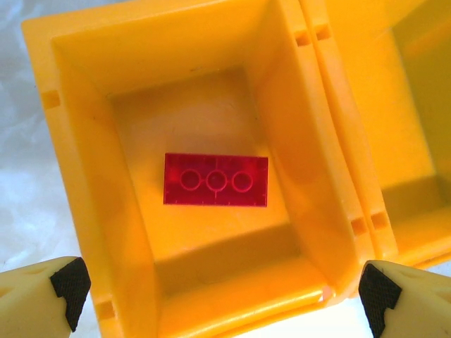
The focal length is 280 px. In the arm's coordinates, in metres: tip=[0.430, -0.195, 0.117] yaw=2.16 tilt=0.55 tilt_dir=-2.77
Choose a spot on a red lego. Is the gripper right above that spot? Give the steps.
Red lego: pixel (215, 180)
Where the gripper would land: (203, 233)
Gap right in the picture ~ 0.006 m
Gap up in the picture ~ 0.036 m
Picture right, in the arm's axes = (cos(yaw), sin(yaw)) = (cos(2.16), sin(2.16)) = (-0.556, 0.831)
Picture up, in the arm's axes = (-sin(yaw), cos(yaw)) = (-0.831, -0.556)
Move = gap right * picture right + gap up * picture up = 0.006 * (-0.556, 0.831) + 0.036 * (-0.831, -0.556) = (-0.033, -0.015) m
Goal = tip + move = (0.430, -0.195) + (-0.033, -0.015) = (0.397, -0.210) m
Distance to move = sqrt((-0.033)**2 + (-0.015)**2) = 0.036 m
Lined up (within 0.02 m)? 0.036 >= 0.02, so no
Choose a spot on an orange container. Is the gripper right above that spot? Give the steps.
Orange container: pixel (84, 183)
Where the gripper would land: (203, 233)
Gap right in the picture ~ -0.054 m
Gap up in the picture ~ 0.030 m
Picture right, in the arm's axes = (cos(yaw), sin(yaw)) = (cos(2.16), sin(2.16)) = (-0.556, 0.831)
Picture up, in the arm's axes = (-sin(yaw), cos(yaw)) = (-0.831, -0.556)
Move = gap right * picture right + gap up * picture up = -0.054 * (-0.556, 0.831) + 0.030 * (-0.831, -0.556) = (0.005, -0.062) m
Goal = tip + move = (0.430, -0.195) + (0.005, -0.062) = (0.435, -0.257) m
Distance to move = sqrt(0.005**2 + (-0.062)**2) = 0.062 m
Lined up (within 0.02 m)? 0.062 >= 0.02, so no
